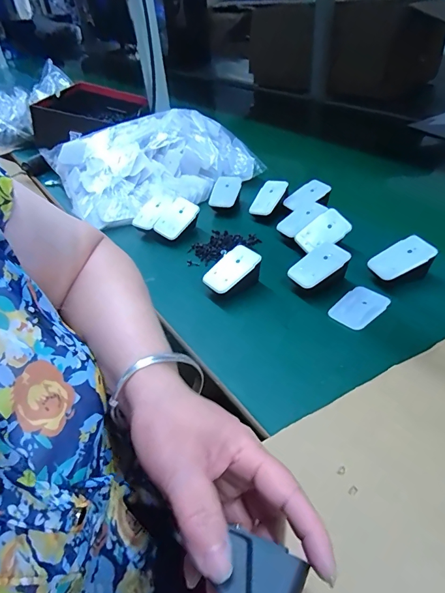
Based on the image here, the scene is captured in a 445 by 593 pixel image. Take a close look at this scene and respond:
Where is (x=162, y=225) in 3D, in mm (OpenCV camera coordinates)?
(-90, -106, 566)

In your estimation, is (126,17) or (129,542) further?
(126,17)

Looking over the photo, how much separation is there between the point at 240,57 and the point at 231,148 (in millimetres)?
1430

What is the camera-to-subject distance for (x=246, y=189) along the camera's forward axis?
28.07 inches

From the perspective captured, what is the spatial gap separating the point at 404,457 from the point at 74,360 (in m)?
0.262

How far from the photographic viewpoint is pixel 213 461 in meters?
0.208

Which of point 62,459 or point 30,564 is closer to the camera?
point 30,564

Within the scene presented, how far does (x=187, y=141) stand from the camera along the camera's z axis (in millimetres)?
681

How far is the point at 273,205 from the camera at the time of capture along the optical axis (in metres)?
0.598

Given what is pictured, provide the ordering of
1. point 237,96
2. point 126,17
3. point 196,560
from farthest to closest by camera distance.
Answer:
point 126,17
point 237,96
point 196,560

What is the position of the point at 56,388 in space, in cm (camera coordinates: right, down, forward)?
(-10.7, 5.9, 24.3)

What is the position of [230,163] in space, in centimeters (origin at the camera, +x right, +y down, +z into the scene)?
(1.5, -24.2, 69.1)

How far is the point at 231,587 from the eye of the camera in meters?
0.173

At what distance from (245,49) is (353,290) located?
6.350ft

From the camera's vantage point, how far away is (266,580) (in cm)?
17.7

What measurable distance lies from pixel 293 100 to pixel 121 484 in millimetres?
1240

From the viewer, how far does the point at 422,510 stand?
269mm

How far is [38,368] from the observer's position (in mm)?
235

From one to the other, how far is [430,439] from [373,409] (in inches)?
1.83

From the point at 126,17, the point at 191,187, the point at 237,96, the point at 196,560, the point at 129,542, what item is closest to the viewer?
the point at 196,560

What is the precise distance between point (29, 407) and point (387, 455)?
264 millimetres

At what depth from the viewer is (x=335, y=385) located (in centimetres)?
35.7
